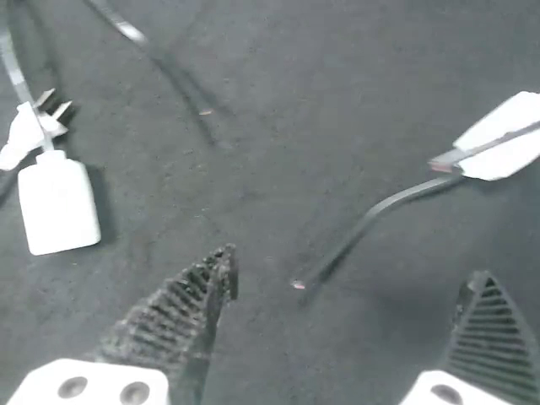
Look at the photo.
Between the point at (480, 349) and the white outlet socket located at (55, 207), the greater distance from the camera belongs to the white outlet socket located at (55, 207).
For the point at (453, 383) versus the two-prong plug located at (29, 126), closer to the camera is the point at (453, 383).
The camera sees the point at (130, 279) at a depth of 22.8 centimetres.
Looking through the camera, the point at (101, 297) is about 22.8 centimetres away.
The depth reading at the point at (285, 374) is 22.5 centimetres.
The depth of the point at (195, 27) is 23.8 centimetres.
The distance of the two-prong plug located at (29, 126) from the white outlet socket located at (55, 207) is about 5.3 centimetres.
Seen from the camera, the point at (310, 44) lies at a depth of 23.6 centimetres.
